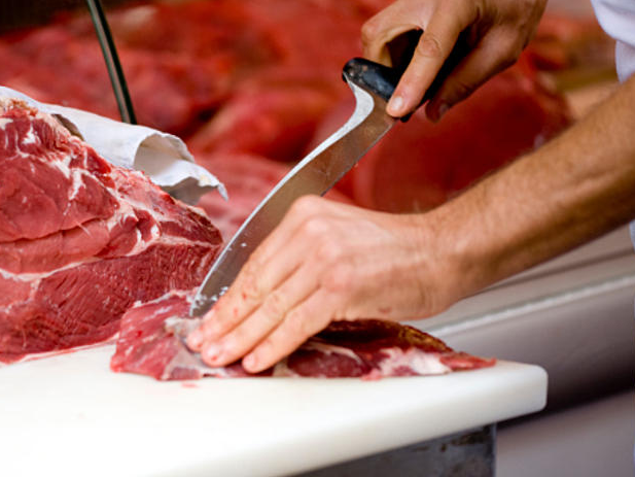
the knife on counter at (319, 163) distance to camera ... 1.106m
